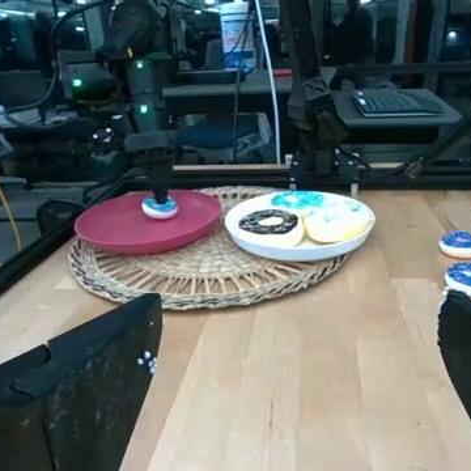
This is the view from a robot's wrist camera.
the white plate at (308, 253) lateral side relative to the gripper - right
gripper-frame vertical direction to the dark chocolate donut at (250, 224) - down
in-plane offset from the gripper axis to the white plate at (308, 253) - right: 4 cm; down: 12 cm
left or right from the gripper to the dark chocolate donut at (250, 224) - left
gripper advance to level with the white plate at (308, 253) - 35 cm
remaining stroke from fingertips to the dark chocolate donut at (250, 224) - 41 cm
